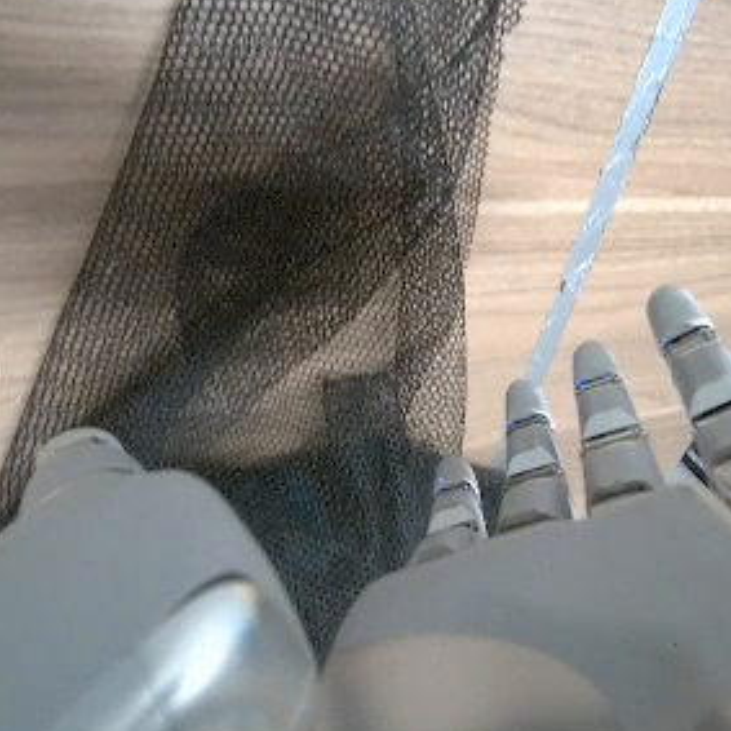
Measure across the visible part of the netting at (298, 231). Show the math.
Physical size: about 16.5 cm
Endpoints: (125, 168), (462, 291)
Apparent size = sqrt((462 - 125)^2 + (291 - 168)^2) = 359 px
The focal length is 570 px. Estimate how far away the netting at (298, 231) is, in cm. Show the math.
Distance = focal length * physical size / apparent size = 570 * 16.5 / 359 = 26.2 cm
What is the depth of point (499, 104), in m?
0.254
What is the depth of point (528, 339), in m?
0.360
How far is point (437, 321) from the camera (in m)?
0.309
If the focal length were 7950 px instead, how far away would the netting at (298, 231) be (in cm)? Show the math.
Distance = focal length * physical size / apparent size = 7950 * 16.5 / 359 = 365.4 cm
